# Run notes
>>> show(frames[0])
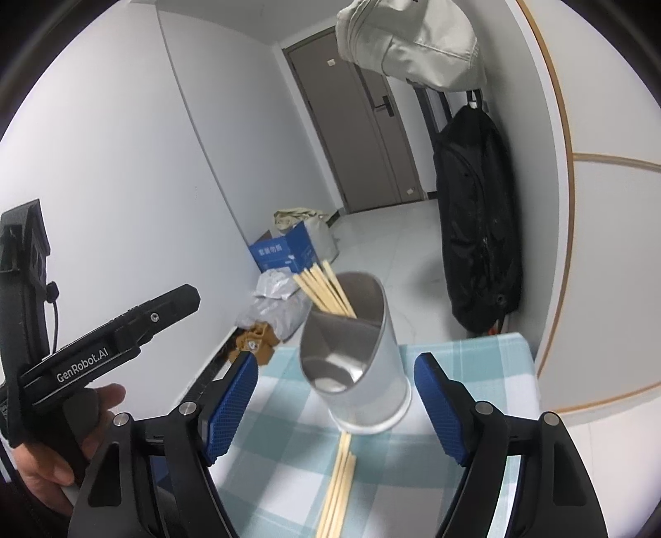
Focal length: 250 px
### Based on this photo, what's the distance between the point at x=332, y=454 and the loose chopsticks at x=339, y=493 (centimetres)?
5.7 centimeters

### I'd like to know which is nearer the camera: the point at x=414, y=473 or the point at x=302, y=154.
the point at x=414, y=473

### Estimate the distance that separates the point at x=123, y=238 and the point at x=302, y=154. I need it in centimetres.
181.0 centimeters

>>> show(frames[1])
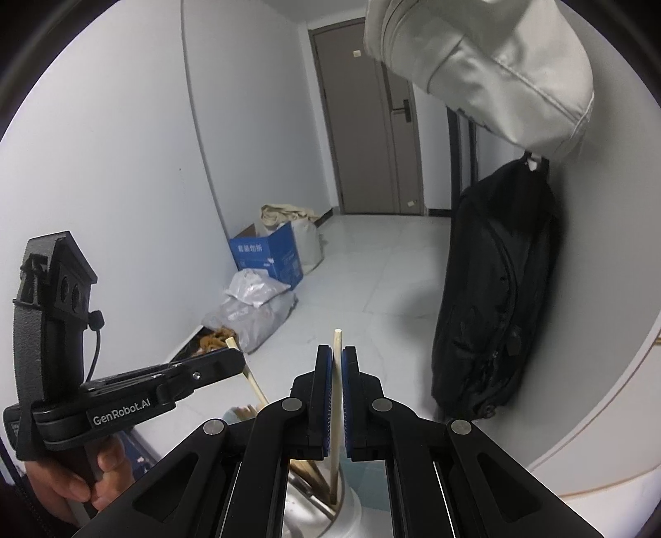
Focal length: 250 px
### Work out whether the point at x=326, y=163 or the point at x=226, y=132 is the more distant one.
the point at x=326, y=163

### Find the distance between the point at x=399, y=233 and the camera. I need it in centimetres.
196.9 centimeters

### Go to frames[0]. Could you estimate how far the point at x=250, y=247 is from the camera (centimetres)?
146.6 centimeters

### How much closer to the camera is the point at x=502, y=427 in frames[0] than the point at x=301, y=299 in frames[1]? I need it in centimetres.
134.5 centimeters

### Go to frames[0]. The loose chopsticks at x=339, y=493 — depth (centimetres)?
22.4 centimeters

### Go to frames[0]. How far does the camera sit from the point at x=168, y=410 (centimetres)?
87.6 centimeters

